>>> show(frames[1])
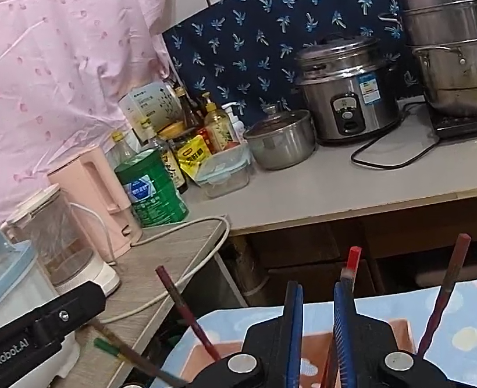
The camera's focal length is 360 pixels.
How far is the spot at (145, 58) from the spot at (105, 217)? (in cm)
As the crow flies, the spot at (145, 58) to the spot at (105, 217) is 66.4 cm.
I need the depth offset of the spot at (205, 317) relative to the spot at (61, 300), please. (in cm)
The range offset of the spot at (205, 317) beyond the spot at (61, 300) is 41.4 cm.
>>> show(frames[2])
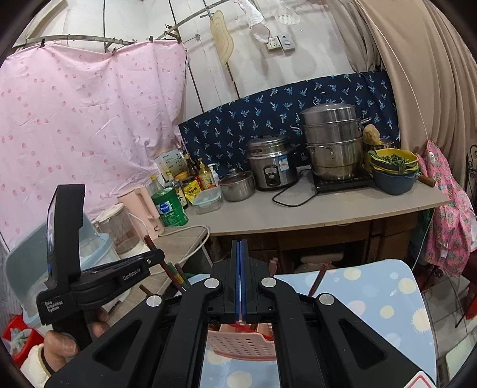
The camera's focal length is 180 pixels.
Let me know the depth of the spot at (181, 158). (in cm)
The camera sees the spot at (181, 158) at a depth of 124.4 cm.
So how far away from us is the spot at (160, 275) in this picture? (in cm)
The distance from the camera to the spot at (160, 275) is 51.5 cm.
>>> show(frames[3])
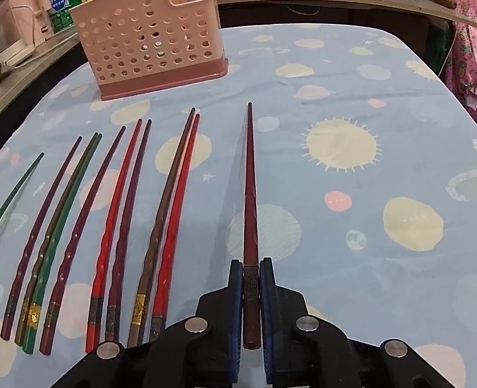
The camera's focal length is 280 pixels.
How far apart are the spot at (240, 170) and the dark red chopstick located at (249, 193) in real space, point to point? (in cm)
The 3D distance between the spot at (240, 170) and the dark red chopstick located at (249, 193) comes to 2.7 cm.
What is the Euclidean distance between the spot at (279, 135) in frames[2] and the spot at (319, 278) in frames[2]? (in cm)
Taking depth into account, the spot at (279, 135) in frames[2] and the spot at (319, 278) in frames[2] are 80.3 cm apart.
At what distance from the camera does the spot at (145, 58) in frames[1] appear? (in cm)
Judging by eye, the spot at (145, 58) in frames[1] is 117.7 cm from the camera.
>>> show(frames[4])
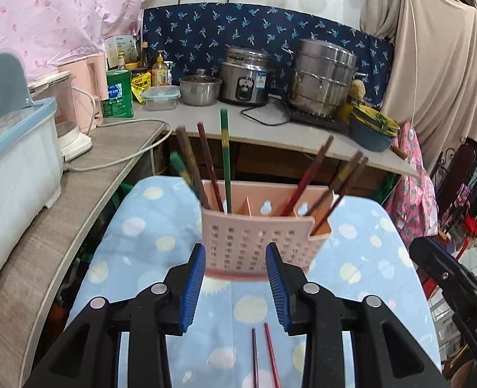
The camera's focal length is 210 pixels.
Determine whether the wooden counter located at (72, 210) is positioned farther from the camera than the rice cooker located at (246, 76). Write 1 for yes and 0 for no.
0
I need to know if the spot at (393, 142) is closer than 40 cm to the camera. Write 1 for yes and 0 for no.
0
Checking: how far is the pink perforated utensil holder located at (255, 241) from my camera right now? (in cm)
Seen from the camera, the pink perforated utensil holder located at (255, 241) lies at a depth of 26.4 cm.
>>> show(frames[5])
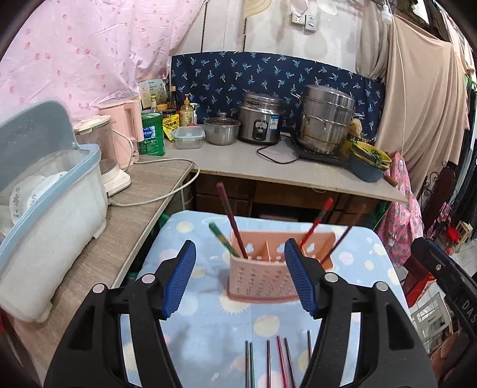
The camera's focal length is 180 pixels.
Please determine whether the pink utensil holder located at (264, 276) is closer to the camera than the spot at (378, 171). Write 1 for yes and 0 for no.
1
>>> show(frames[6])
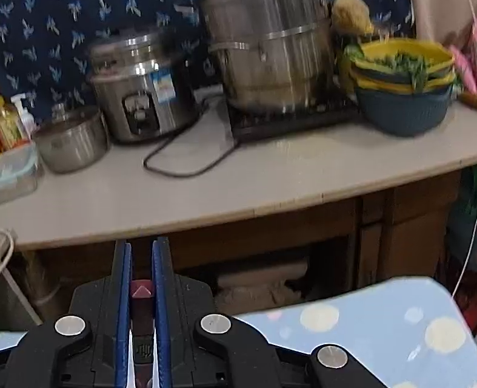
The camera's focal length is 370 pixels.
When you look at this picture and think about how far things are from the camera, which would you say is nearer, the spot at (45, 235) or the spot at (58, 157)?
Between the spot at (45, 235) and the spot at (58, 157), the one more in the foreground is the spot at (45, 235).
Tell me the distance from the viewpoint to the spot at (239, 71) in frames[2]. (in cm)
The z-distance from the camera to the spot at (239, 71) in frames[2] is 101.6 cm.
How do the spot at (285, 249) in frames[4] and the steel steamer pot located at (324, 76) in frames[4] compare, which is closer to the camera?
Comparing the spot at (285, 249) in frames[4] with the steel steamer pot located at (324, 76) in frames[4], the nearer to the camera is the spot at (285, 249) in frames[4].
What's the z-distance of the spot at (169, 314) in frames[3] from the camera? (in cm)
The depth of the spot at (169, 314) in frames[3] is 15.6 cm.
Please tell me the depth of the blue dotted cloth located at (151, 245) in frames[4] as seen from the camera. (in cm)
The distance from the camera to the blue dotted cloth located at (151, 245) in frames[4] comes out to 34.9 cm.
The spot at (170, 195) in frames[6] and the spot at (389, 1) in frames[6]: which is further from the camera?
Between the spot at (170, 195) in frames[6] and the spot at (389, 1) in frames[6], the one lying at greater depth is the spot at (389, 1) in frames[6].
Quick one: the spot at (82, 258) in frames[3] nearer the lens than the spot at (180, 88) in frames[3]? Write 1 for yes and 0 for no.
1
